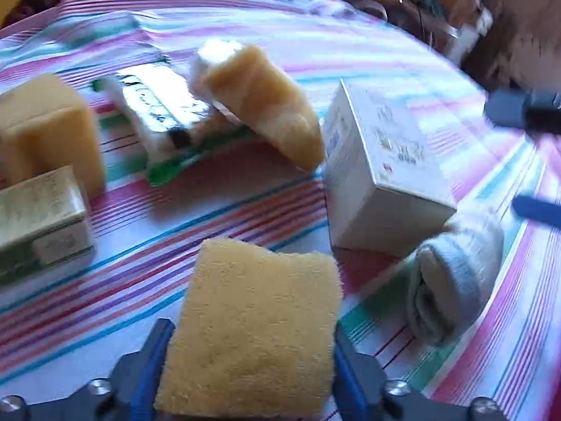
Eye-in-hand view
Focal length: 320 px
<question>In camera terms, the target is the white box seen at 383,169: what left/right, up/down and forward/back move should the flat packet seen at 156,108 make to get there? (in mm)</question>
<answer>113 to the right, 43 down, 31 back</answer>
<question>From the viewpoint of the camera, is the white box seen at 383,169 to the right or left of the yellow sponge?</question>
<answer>right</answer>
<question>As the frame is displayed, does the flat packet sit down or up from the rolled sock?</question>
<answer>up</answer>
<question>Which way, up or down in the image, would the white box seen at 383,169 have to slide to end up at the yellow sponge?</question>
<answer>down</answer>
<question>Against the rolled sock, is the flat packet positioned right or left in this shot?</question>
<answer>left</answer>
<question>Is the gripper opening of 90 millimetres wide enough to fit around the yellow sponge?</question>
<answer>yes</answer>
